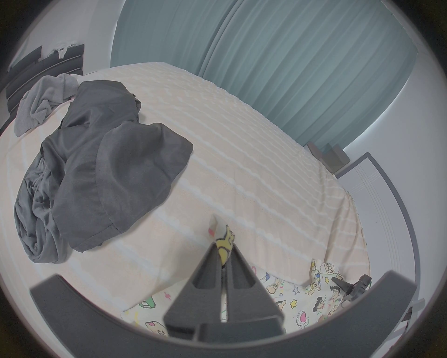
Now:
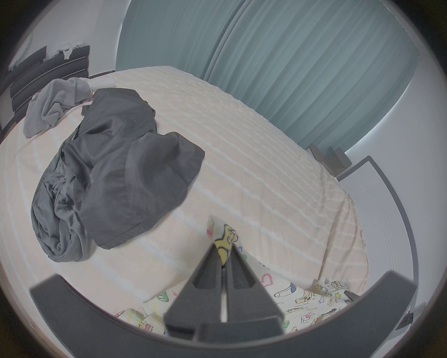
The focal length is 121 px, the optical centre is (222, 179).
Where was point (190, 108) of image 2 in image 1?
[181, 102]
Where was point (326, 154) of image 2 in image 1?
[323, 151]
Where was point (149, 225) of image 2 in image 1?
[123, 227]
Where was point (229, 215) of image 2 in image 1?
[219, 215]
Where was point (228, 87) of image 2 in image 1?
[223, 83]
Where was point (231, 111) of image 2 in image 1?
[225, 106]
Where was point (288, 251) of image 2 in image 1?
[286, 254]
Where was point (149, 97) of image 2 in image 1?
[138, 91]
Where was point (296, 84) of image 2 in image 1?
[293, 79]
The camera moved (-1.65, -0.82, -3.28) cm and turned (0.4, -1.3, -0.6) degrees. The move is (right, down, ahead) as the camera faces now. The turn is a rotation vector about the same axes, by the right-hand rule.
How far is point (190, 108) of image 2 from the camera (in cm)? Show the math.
Same point in image 1: (181, 102)
Lens distortion: too large to triangulate
Depth ≈ 45.4 cm
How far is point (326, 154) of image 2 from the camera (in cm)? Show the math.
Same point in image 1: (323, 151)
Lens distortion: too large to triangulate
Depth ≈ 116.7 cm
